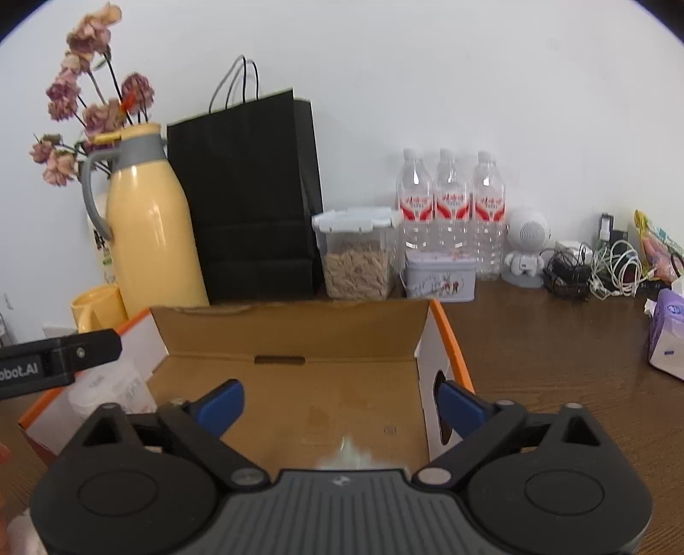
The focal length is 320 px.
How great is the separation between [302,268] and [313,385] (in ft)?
0.763

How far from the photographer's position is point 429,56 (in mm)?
411

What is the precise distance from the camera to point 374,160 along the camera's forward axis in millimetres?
513

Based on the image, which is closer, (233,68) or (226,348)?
(226,348)

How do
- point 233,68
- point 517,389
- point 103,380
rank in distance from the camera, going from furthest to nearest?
point 233,68
point 517,389
point 103,380

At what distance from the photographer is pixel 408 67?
428mm

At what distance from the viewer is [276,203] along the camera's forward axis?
1.489 feet

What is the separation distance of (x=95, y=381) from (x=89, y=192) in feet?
0.906

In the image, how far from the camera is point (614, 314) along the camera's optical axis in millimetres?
370

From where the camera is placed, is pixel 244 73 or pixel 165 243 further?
pixel 244 73

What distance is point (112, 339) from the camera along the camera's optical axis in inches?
5.70

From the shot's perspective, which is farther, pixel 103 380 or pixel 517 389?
pixel 517 389

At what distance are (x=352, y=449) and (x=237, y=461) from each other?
186 mm

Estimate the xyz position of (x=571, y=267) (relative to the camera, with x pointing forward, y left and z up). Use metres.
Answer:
(0.452, -0.402, 0.072)

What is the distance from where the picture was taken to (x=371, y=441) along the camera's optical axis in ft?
0.770

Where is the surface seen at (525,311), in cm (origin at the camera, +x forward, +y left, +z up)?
(40.9, -26.5, -0.5)

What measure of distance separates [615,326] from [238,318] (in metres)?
0.512

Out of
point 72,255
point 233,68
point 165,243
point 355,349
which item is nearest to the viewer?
point 355,349

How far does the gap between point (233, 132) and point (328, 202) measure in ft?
0.706

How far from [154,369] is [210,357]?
0.245 ft

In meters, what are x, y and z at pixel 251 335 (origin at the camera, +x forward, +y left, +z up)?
(0.337, 0.100, -0.030)

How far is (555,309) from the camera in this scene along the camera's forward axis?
0.406m

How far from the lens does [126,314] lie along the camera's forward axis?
0.427 meters
